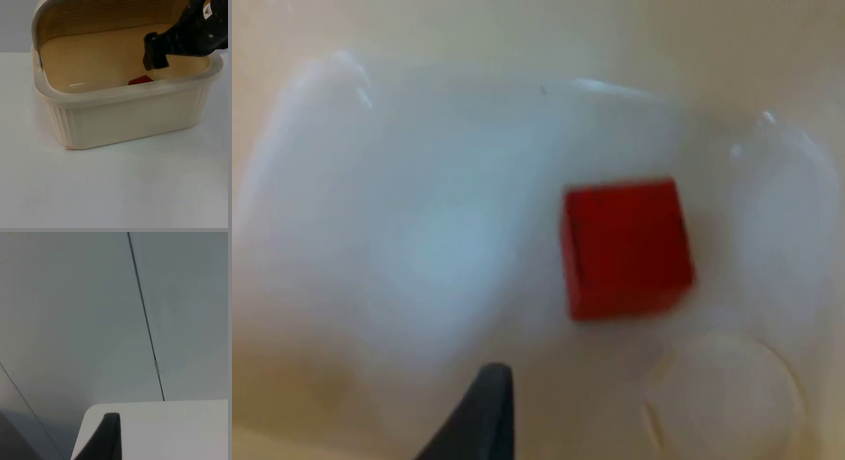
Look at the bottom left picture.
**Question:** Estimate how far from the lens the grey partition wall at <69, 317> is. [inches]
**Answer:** 24.2 in.

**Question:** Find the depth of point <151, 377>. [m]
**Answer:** 0.694 m.

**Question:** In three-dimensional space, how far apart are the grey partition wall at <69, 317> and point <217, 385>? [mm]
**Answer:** 376 mm.

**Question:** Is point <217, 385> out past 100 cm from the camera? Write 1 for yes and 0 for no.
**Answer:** 0

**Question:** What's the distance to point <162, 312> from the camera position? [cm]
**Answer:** 57.0 cm.

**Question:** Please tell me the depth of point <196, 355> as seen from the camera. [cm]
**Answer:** 62.8 cm.

